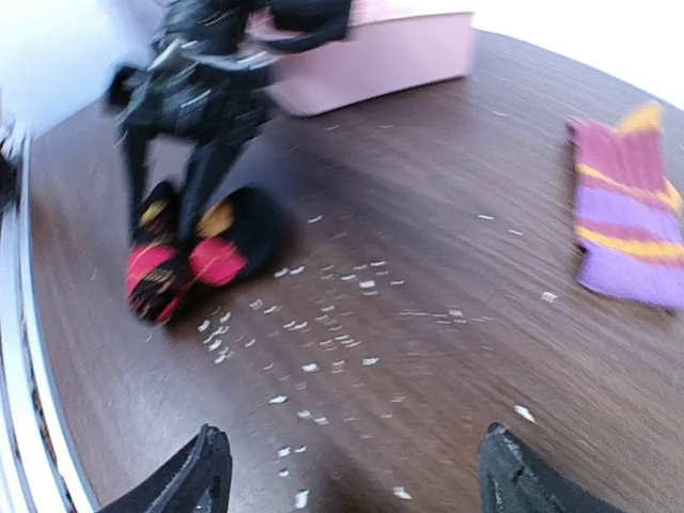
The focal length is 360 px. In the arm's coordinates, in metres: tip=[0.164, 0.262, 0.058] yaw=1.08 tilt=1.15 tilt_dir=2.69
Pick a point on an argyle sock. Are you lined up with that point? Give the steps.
Argyle sock: at (241, 232)
Spot straight below the gripper: (363, 472)
Gap right in the picture: about -0.068 m
Gap up in the picture: about 0.130 m
Picture right, in the arm's axes = (cos(yaw), sin(yaw)) = (cos(1.08), sin(1.08)) = (0.471, 0.882)
Picture up, in the arm's axes = (-sin(yaw), cos(yaw)) = (-0.882, 0.471)
Move = gap right * picture right + gap up * picture up = -0.068 * (0.471, 0.882) + 0.130 * (-0.882, 0.471) = (-0.147, 0.001) m
Goal = tip + move = (0.164, 0.262) + (-0.147, 0.001) = (0.017, 0.263) m
Length of the move = sqrt((-0.147)^2 + 0.001^2) = 0.147 m
Lined up (within 0.02 m)? 0.147 >= 0.02, so no
